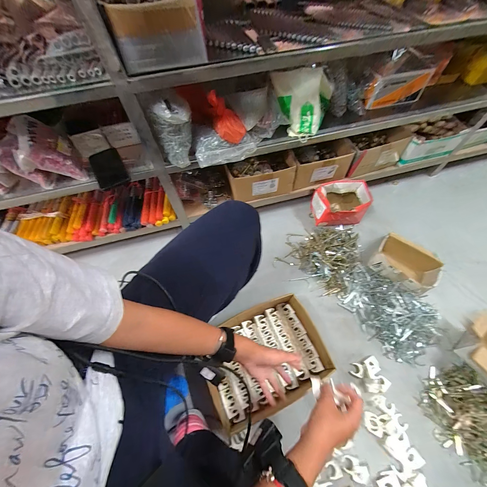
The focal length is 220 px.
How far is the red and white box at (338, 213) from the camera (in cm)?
86.3
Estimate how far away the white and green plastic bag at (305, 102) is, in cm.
63.0
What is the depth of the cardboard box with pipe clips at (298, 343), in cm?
60.7
